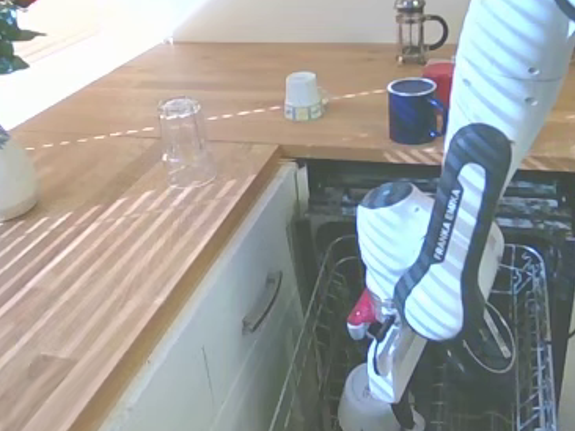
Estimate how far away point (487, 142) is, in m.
0.595
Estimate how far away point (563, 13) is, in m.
0.569
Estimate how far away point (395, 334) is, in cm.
78.8
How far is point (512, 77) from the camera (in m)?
0.593
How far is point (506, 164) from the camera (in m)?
0.596
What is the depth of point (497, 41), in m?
0.587
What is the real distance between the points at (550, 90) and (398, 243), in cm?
26.2
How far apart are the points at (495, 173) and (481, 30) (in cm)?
13.9
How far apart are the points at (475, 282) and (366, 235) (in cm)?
16.2
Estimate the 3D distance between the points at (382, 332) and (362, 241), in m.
0.116
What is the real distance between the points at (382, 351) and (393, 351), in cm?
1.4
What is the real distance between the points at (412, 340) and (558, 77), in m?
0.411
